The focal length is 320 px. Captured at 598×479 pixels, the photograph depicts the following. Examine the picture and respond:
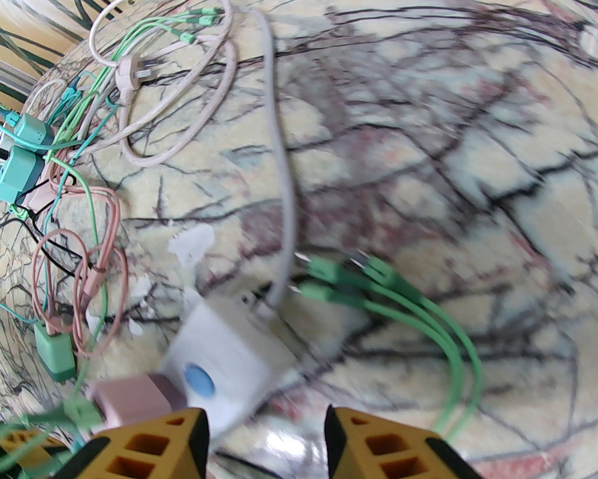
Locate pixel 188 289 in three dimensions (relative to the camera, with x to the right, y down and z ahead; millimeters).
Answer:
(-49, 28, 185)

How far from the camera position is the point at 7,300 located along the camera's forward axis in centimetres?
32.6

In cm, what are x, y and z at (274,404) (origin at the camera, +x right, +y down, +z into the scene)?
(0.3, 8.5, 15.0)

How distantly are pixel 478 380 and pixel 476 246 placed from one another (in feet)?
0.21

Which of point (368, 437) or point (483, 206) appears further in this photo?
point (483, 206)

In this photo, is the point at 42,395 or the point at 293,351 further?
the point at 42,395

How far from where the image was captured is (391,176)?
0.482ft

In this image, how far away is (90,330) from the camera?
222 millimetres

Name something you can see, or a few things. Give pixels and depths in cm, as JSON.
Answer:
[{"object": "pink plug", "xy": [131, 398], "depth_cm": 11.3}]

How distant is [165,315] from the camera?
19.0cm

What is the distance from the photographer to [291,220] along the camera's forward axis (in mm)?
165

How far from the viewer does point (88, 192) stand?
9.03 inches

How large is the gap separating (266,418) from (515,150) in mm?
198

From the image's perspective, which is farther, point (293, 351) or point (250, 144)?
point (250, 144)

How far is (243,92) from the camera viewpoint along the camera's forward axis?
19.6 cm

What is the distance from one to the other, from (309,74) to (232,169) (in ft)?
0.26

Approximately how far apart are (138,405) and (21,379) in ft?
1.15

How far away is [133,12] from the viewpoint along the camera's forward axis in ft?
1.06
